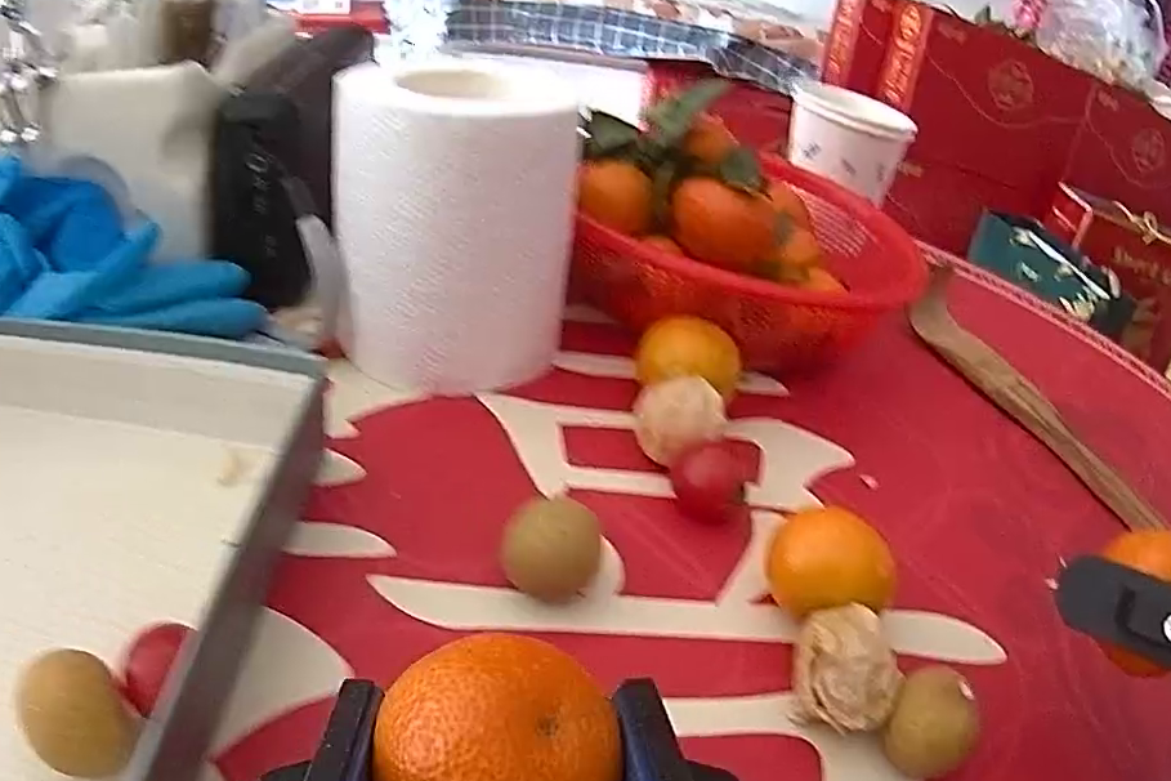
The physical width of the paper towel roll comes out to 75 millimeters.
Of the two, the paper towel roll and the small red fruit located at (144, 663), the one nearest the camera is the small red fruit.
